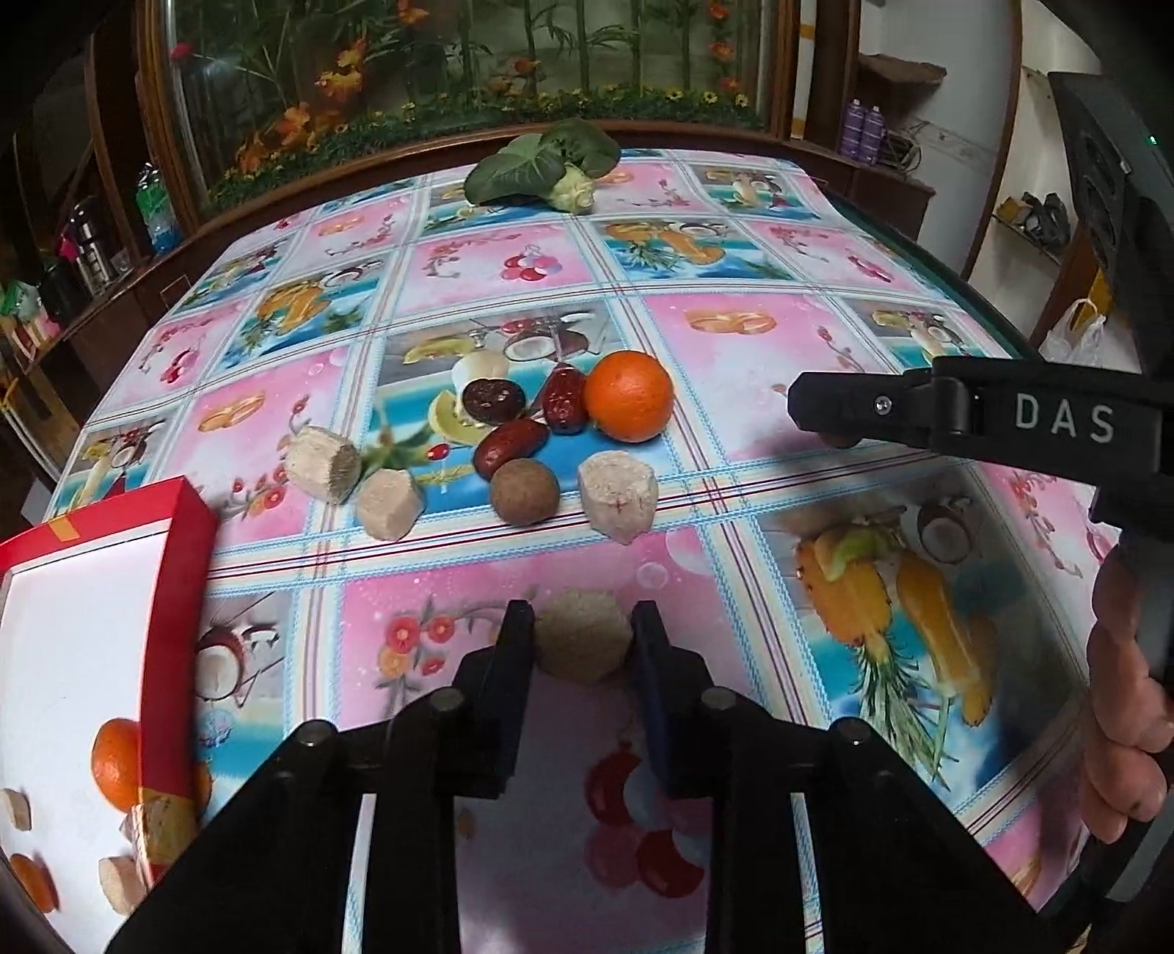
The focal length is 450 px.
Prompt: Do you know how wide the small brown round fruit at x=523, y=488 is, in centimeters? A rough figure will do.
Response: approximately 2 cm

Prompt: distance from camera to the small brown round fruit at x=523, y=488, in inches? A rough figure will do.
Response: approximately 5 in

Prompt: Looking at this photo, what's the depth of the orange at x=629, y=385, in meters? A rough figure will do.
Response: approximately 0.15 m

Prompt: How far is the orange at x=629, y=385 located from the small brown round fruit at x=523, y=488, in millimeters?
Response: approximately 50 mm

